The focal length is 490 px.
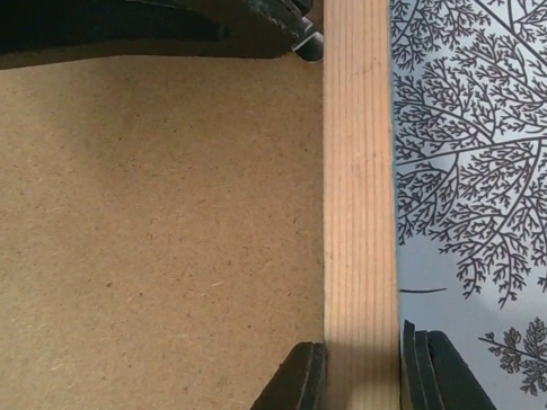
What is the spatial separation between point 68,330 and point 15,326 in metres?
0.01

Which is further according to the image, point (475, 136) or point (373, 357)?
point (475, 136)

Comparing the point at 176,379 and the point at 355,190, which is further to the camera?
the point at 176,379

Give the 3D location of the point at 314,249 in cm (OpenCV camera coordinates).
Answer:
(0.9, 1.0, 10.5)

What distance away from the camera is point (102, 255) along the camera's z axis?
12.0cm

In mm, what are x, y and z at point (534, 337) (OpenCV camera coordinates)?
(57, 29, 99)

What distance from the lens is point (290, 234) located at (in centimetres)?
10.7

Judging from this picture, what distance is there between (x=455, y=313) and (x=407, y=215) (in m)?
0.03

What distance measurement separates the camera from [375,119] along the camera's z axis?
0.09 metres

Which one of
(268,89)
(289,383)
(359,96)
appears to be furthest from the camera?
(268,89)

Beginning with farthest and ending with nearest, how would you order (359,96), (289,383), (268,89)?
(268,89)
(359,96)
(289,383)

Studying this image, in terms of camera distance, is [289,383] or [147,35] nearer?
[289,383]

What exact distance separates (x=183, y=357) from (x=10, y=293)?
4.7 centimetres

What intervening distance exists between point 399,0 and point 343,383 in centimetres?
9.7

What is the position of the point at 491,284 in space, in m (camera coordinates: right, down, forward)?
(0.049, 0.018, 0.104)

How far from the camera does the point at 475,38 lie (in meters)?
0.11

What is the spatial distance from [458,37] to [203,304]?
0.09 metres

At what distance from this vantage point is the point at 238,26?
0.10 meters

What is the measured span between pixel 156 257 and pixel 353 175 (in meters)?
0.05

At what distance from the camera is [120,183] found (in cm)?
12.2

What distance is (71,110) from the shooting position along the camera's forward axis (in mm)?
129

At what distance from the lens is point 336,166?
0.302ft

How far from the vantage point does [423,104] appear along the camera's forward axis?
4.53 inches
